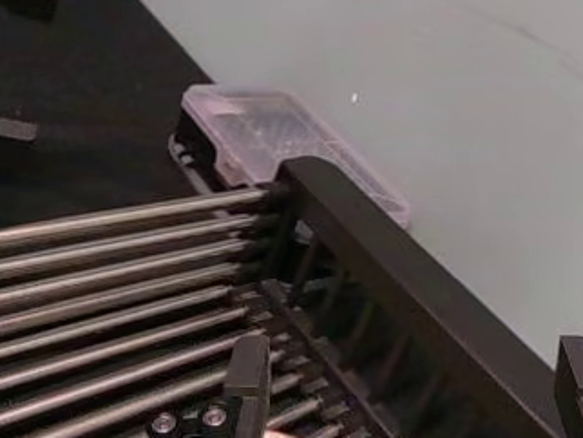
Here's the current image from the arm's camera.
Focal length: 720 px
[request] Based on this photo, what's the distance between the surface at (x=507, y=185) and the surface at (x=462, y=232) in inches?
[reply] About 1.8 in, straight-line.
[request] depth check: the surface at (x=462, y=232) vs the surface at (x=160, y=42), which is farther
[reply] The surface at (x=160, y=42).
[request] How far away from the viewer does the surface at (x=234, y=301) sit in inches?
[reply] The surface at (x=234, y=301) sits about 15.4 in away.
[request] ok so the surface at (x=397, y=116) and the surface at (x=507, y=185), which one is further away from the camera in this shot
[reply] The surface at (x=397, y=116) is further away.
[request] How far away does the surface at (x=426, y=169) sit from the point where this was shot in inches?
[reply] Somewhere near 17.7 in.
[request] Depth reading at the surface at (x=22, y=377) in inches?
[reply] 12.5 in.
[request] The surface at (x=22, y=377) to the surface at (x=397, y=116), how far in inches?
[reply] About 10.5 in.
